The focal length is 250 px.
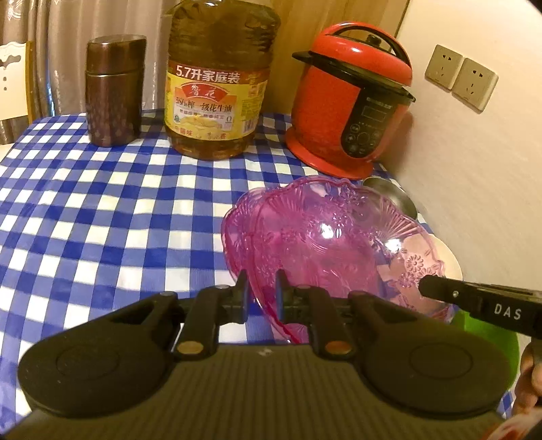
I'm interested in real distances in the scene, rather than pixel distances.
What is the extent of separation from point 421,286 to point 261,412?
0.18 m

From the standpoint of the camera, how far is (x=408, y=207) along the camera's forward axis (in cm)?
39.4

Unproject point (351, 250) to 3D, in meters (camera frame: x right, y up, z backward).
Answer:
(0.078, -0.033, -0.217)

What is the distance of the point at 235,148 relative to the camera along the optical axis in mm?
422

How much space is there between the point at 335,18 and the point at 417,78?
0.758ft

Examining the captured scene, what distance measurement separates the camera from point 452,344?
0.05 m

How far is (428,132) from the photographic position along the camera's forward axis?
0.44 meters

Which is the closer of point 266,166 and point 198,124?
point 198,124

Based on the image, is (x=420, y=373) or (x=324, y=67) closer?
(x=420, y=373)

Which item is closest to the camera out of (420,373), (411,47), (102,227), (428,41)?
(420,373)

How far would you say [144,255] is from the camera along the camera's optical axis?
0.27 meters

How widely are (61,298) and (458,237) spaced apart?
61.8 cm

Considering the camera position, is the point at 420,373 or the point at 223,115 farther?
the point at 223,115

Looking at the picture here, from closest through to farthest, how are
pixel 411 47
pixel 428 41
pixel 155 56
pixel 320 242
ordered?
pixel 320 242 < pixel 428 41 < pixel 411 47 < pixel 155 56

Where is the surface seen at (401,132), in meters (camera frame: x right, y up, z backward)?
(0.325, 0.191, -0.511)

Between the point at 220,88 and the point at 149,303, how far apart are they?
1.052 ft

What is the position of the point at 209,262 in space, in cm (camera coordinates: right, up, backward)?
(-6.3, -5.6, -28.2)

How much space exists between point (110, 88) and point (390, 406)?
18.62 inches

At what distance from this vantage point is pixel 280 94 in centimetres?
55.2

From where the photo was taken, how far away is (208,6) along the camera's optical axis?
24.5 cm

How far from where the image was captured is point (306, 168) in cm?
46.6

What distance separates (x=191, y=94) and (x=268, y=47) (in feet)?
0.45

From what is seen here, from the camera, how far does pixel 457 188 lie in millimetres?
378
